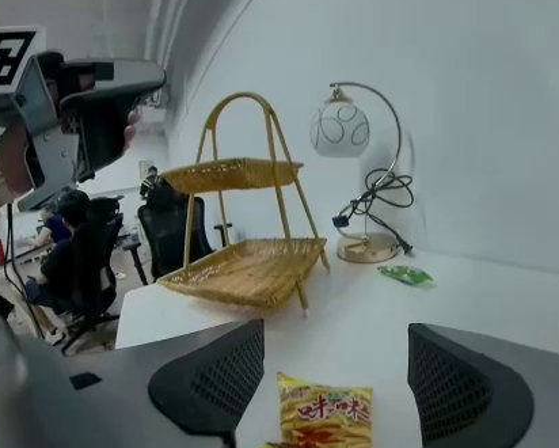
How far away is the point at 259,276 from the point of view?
15.08 inches

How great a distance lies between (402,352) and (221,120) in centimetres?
172.1

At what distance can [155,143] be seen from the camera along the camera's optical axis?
5.08 m

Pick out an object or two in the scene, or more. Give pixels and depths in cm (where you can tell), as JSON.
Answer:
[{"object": "arch", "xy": [267, 109], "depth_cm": 29.2}, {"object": "snack packet", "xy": [320, 437]}]

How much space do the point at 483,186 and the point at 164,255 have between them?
1.78m

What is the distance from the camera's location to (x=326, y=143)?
1.268 ft

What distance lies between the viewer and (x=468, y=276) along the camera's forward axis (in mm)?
262

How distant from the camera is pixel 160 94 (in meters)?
3.38

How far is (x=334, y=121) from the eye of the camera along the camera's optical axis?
36.1cm

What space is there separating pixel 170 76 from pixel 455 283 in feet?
16.52

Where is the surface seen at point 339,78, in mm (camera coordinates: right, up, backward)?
(164, 453, -536)

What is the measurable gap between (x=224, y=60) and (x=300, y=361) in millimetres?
1832

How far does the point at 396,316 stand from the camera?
228 millimetres

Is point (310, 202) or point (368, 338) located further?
point (310, 202)

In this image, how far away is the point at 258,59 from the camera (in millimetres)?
921

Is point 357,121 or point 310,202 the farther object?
point 310,202

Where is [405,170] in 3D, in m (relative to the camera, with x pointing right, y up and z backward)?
(0.298, 0.134, -0.426)

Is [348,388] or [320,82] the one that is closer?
[348,388]
